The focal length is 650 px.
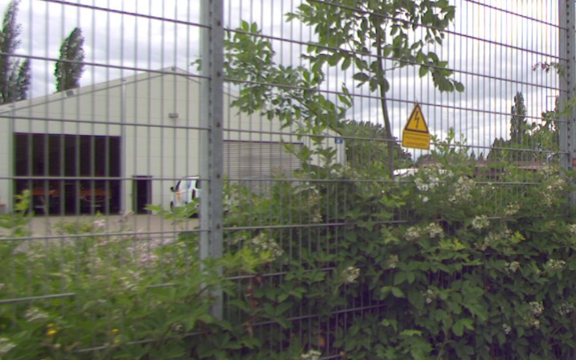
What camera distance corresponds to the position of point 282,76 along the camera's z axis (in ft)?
11.8

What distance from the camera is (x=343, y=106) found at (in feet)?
12.4

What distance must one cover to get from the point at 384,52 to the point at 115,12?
4.82 ft

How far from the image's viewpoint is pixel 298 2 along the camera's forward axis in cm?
294

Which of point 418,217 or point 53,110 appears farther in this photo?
point 418,217

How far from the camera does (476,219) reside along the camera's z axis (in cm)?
318

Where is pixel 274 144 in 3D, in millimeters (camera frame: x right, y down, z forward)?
(-671, -1995, 39321)

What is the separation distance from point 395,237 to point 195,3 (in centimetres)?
135

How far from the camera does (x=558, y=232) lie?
12.1ft

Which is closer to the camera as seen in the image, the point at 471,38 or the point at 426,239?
the point at 426,239

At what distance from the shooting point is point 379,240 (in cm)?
308

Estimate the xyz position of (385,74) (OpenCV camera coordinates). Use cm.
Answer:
(53, -54, 347)

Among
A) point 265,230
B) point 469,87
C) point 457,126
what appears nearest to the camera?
point 265,230

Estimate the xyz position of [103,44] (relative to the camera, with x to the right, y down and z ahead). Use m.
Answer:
(-0.64, -0.47, 2.52)

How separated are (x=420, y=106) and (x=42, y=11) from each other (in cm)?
173

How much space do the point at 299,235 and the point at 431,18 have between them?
1368 millimetres

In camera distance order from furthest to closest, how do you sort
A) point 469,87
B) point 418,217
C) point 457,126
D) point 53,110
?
point 457,126, point 469,87, point 418,217, point 53,110

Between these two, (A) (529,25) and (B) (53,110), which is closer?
(B) (53,110)

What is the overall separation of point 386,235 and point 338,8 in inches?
44.5

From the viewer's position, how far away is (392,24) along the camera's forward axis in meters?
3.38

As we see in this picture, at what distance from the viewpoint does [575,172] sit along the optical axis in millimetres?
4696

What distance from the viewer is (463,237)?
11.8 ft

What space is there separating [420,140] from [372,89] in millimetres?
383
